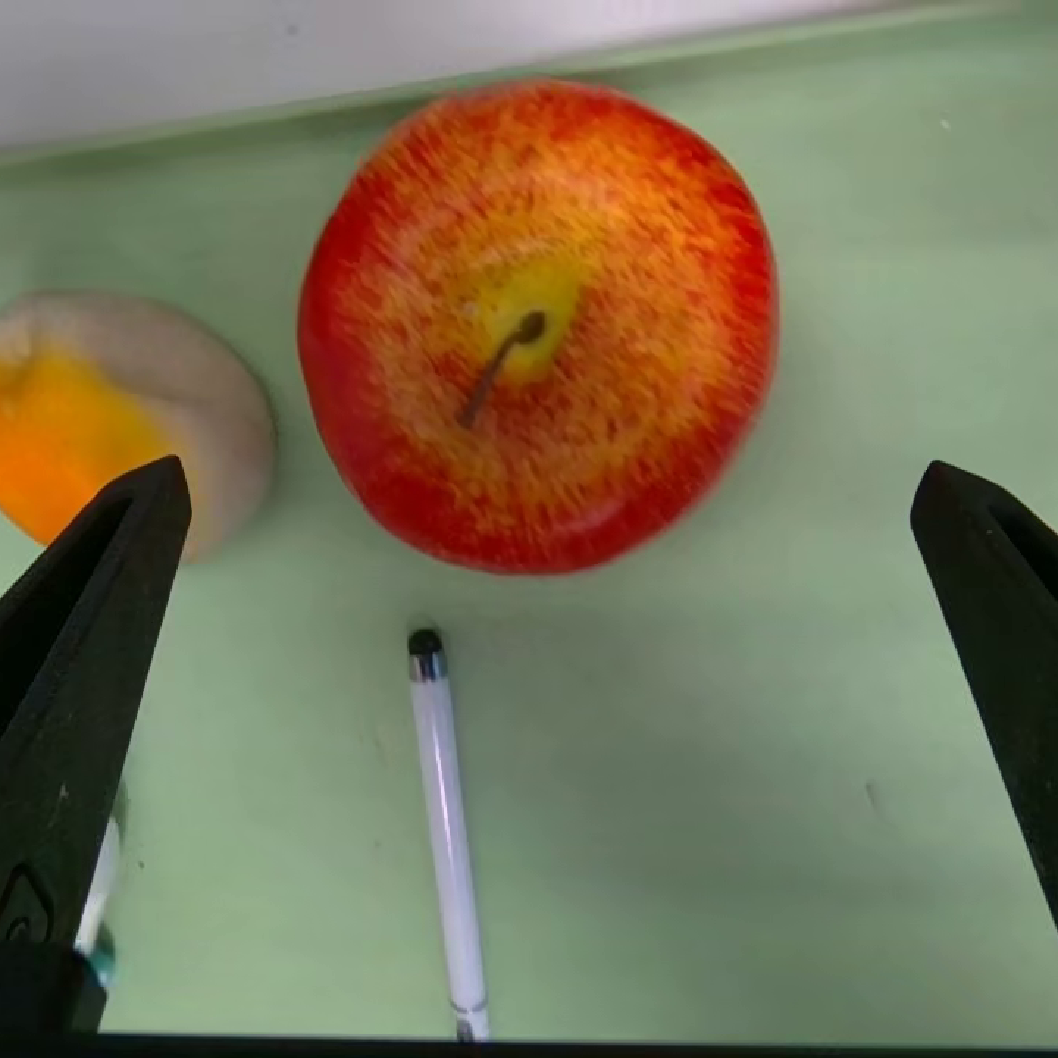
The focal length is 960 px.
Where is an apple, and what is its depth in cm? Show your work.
Location: (538, 291)
Endpoints: (416, 547), (656, 113)
Apparent size = √((656 − 416)² + (547 − 113)²) = 496 px
Physical size ≈ 7.0 cm
Distance = focal length × physical size / apparent size = 960 × 7.0 / 496 = 13.5 cm
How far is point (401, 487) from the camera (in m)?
0.139
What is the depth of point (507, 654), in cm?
21.5
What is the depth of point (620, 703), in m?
0.210
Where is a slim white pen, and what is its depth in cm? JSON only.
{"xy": [428, 648], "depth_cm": 21.1}
